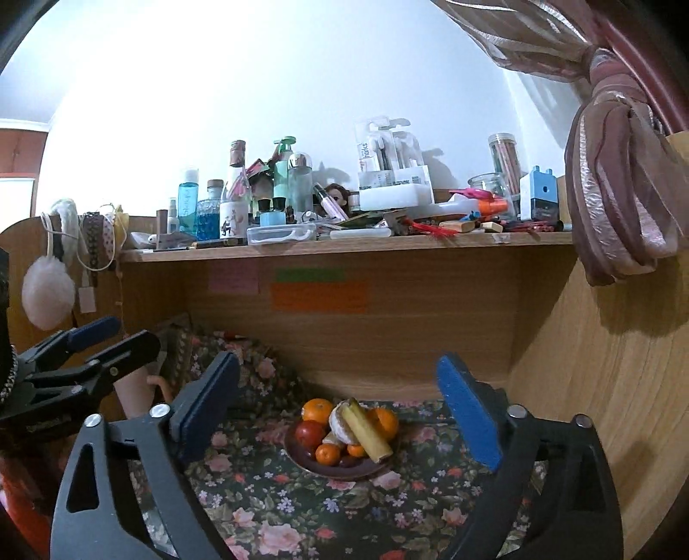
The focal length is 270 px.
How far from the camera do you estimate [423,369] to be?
520mm

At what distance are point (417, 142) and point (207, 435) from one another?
0.508m

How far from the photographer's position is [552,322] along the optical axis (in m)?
0.310

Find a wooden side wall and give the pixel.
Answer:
(603, 366)

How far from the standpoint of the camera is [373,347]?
0.537 m

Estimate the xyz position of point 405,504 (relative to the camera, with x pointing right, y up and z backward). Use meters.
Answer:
(0.091, -0.290, -0.255)

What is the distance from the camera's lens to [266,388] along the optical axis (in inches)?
19.29

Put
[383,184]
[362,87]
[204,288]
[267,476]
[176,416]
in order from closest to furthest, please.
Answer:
1. [176,416]
2. [267,476]
3. [383,184]
4. [362,87]
5. [204,288]

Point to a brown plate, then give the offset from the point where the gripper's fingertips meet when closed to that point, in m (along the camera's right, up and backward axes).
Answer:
[297, 459], offset (-0.063, -0.235, -0.219)

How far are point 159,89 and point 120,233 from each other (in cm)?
65.8

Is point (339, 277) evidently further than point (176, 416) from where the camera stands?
Yes

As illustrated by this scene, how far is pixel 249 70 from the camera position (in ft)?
1.672

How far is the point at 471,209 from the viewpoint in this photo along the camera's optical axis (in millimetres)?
297

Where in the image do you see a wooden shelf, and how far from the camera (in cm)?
(345, 246), 29.9 cm

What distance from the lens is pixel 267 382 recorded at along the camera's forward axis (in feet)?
1.628

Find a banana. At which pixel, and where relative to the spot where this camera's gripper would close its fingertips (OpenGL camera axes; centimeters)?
[366,429], offset (4.2, -17.5, -22.1)

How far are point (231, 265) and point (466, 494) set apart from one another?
631 mm

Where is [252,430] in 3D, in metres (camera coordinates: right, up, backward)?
(-0.159, -0.270, -0.427)

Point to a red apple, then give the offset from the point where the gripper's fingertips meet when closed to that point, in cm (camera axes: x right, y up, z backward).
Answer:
[310, 433], offset (-4.4, -20.1, -25.0)

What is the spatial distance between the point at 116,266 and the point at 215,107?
0.481 meters

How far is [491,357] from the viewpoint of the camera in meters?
0.480

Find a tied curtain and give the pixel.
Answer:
[620, 207]
